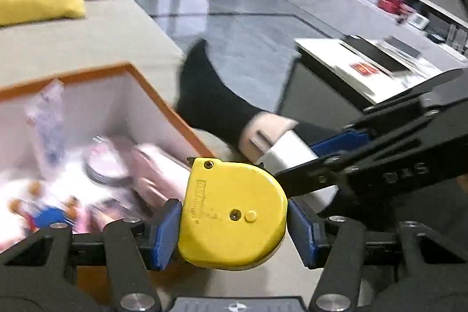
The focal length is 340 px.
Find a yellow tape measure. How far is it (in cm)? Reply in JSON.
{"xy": [233, 221], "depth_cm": 14.1}
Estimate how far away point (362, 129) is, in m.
0.213
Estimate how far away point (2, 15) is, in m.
0.570
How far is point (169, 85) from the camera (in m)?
0.574
